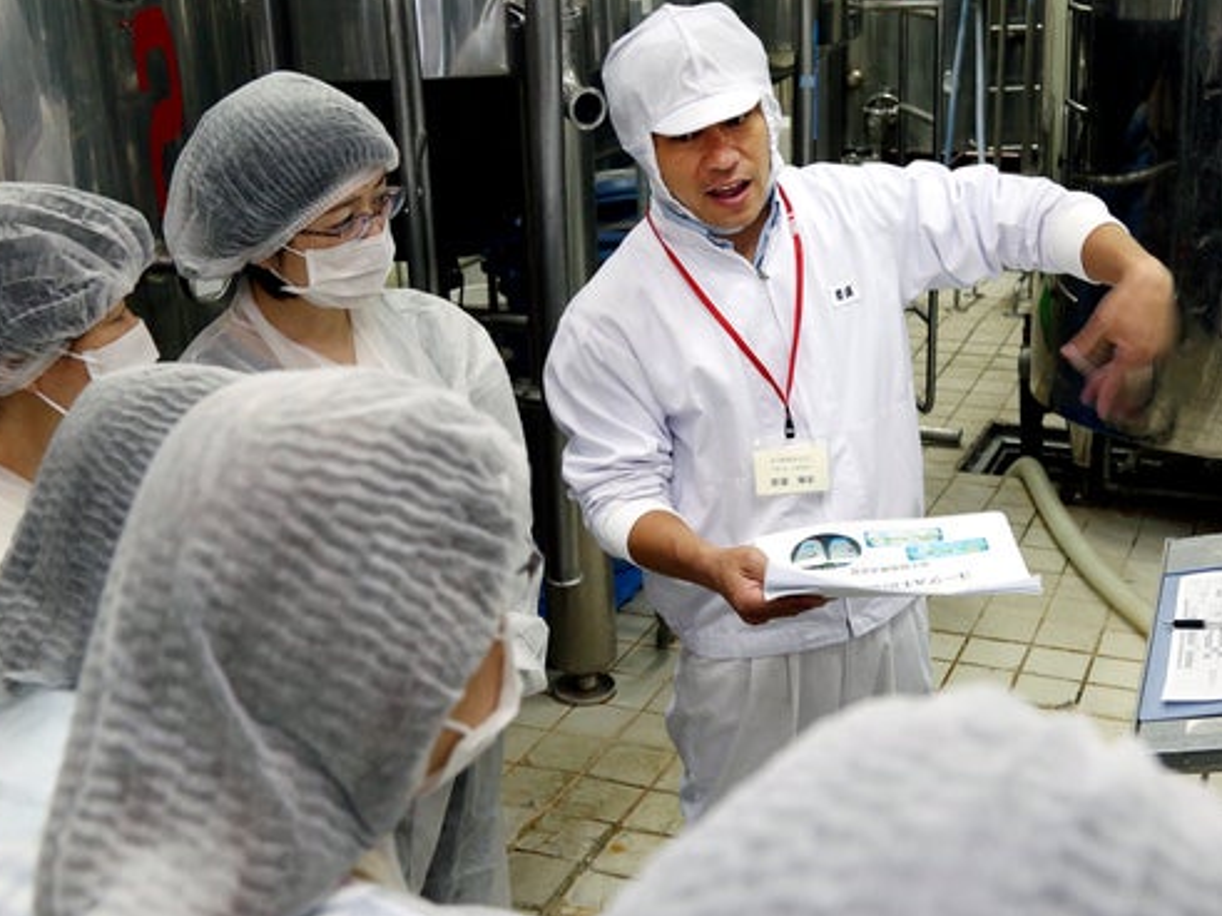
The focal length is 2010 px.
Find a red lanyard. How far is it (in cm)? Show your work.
Pixel: (735, 334)
Edges: (648, 212), (792, 439)
Size in the image = √((792 − 648)² + (439 − 212)²) = 269 px
Real size ≈ 34.6 cm
Distance = focal length × real size / size in the image = 2010 × 34.6 / 269 = 258.5 cm
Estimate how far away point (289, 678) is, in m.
1.47
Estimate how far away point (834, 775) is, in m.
1.24
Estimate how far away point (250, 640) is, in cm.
145.9
